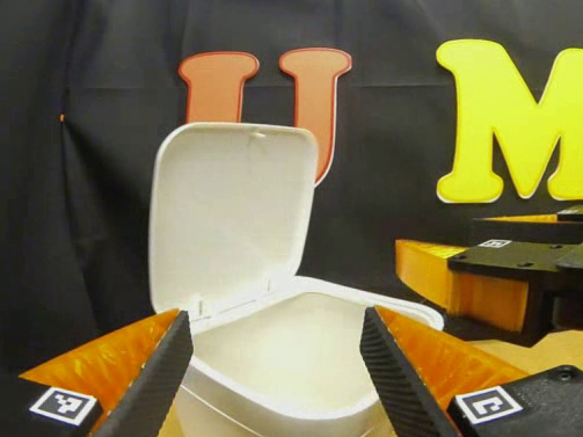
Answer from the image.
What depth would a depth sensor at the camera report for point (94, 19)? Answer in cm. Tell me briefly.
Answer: The distance between the lens and point (94, 19) is 57.7 cm.
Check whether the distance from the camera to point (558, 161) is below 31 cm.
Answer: no
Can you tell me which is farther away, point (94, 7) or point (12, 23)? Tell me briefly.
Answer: Between point (94, 7) and point (12, 23), the object deeper in the scene is point (94, 7).
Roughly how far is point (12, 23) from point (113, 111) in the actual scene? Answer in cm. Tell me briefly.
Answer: Going straight from point (12, 23) to point (113, 111) covers 30.2 cm.
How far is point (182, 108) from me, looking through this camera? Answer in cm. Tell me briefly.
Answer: In camera coordinates, point (182, 108) has a depth of 61.5 cm.
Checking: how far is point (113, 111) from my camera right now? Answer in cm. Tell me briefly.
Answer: Point (113, 111) is at a depth of 61.7 cm.
